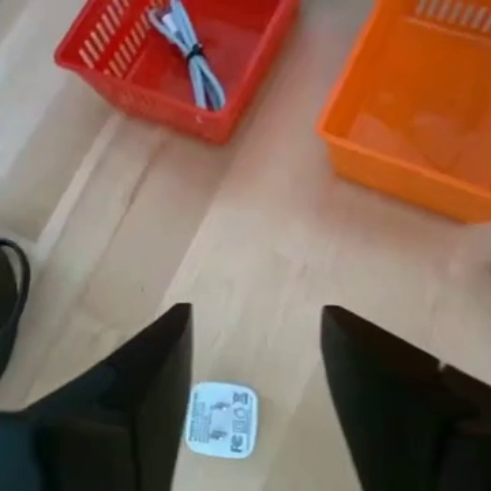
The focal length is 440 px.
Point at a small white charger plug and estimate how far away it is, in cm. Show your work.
Location: (218, 419)
Edge pixels: (221, 382), (221, 457)
Size in the image = 457 - 382 = 75 px
Real size ~ 3.2 cm
Depth = focal length * real size / size in the image = 440 * 3.2 / 75 = 18.8 cm
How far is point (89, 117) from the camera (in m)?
0.305
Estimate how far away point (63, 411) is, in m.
0.057
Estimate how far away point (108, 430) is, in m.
0.050
